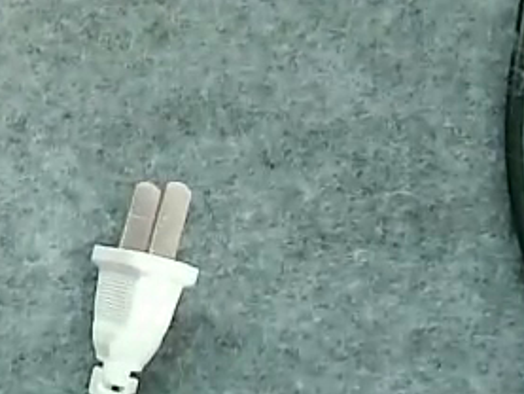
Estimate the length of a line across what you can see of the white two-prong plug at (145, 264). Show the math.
Actual size ~ 4.0 cm
Endpoints: (139, 373), (150, 182)
Apparent size = sqrt((150 - 139)**2 + (373 - 182)**2) = 191 px
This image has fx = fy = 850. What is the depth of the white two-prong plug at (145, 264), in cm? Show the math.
Depth = focal length * actual size / apparent size = 850 * 4.0 / 191 = 17.8 cm
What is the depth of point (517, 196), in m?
0.174
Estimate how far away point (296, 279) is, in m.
0.179
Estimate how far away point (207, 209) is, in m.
0.184
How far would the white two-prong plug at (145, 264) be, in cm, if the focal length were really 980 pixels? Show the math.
Depth = focal length * actual size / apparent size = 980 * 4.0 / 191 = 20.5 cm
